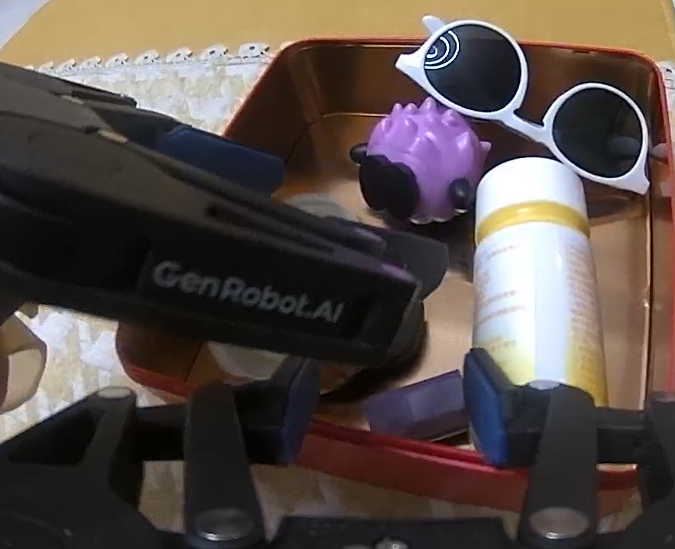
point [431, 43] or the purple block located at [418, 406] nearer camera ... the purple block located at [418, 406]
point [571, 428] or point [43, 52] nearer camera ... point [571, 428]
point [266, 429] or point [521, 196] nearer camera ... point [266, 429]
